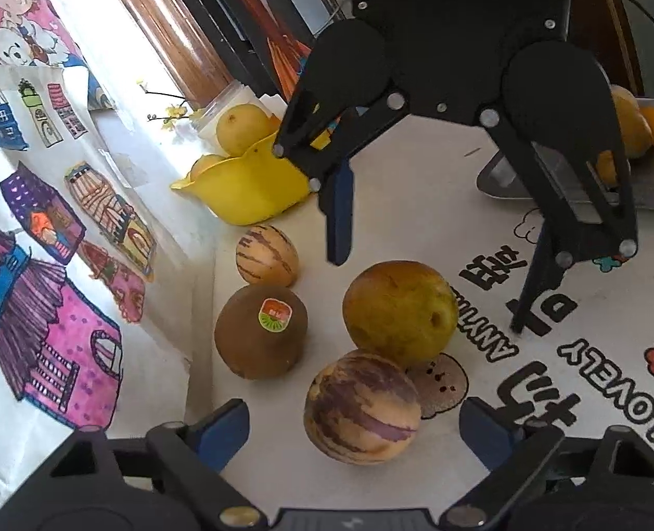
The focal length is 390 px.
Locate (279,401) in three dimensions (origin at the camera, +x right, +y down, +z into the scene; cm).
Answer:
(-2.9, 7.8, 21.3)

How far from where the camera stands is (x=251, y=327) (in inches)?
8.41

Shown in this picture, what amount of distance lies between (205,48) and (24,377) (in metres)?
0.522

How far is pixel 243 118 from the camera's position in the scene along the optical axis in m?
0.355

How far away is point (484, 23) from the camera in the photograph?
0.365ft

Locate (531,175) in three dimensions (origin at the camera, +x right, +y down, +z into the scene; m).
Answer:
(0.075, -0.035, 0.126)

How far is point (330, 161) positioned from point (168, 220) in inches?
10.85

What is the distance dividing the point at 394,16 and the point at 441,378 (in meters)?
0.162

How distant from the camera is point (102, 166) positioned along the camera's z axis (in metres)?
0.284

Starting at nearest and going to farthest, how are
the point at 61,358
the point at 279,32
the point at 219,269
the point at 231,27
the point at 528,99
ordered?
the point at 528,99 → the point at 61,358 → the point at 219,269 → the point at 231,27 → the point at 279,32

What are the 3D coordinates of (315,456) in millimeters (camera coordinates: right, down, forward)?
(-7, 92, 170)

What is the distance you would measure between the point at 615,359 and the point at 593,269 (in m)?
0.061

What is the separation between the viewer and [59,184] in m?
0.205

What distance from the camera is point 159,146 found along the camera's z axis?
0.457m

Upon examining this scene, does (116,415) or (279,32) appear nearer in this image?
(116,415)

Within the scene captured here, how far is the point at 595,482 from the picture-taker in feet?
0.171

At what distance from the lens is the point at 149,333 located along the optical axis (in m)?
0.206

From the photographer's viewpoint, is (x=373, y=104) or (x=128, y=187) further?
(x=128, y=187)

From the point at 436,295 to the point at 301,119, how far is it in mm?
106

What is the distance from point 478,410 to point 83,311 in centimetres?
18.5

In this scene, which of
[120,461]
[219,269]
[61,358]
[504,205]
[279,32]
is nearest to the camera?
[120,461]

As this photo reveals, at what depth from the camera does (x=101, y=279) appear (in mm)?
191
